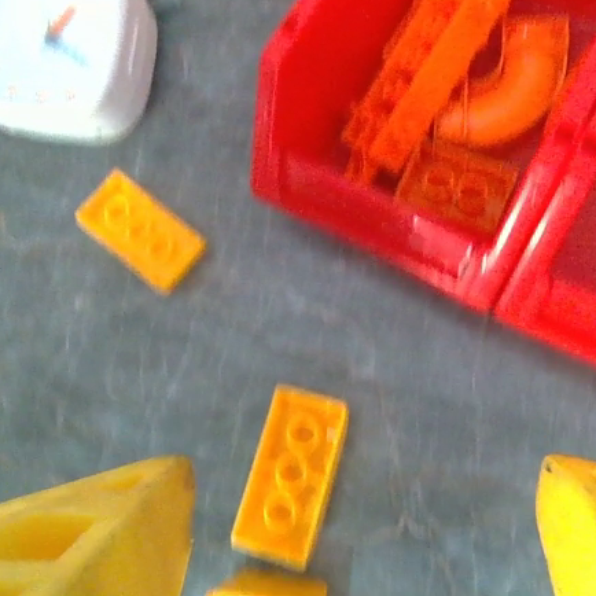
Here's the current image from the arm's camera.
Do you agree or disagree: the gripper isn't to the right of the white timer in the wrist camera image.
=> disagree
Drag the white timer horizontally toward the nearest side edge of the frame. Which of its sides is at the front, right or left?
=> left
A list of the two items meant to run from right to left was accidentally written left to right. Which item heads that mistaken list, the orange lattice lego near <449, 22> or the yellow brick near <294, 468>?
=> the yellow brick
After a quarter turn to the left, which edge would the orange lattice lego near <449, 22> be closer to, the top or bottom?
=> top
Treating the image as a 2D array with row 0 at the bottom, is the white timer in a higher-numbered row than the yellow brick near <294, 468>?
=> yes
